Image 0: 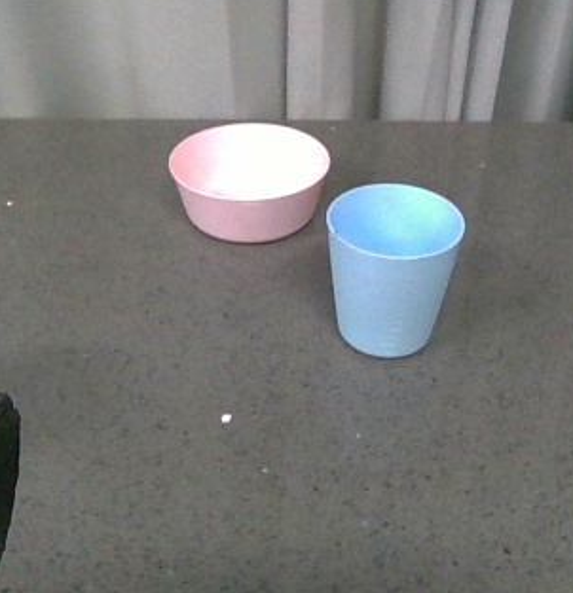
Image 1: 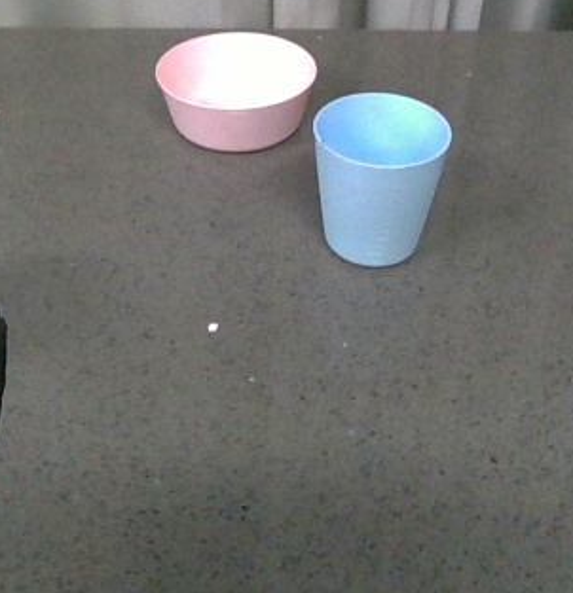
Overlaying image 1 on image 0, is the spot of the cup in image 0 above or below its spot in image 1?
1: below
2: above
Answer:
1: below
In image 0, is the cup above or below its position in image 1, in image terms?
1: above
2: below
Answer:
2: below
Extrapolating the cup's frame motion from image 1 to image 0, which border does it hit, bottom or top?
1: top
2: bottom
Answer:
2: bottom
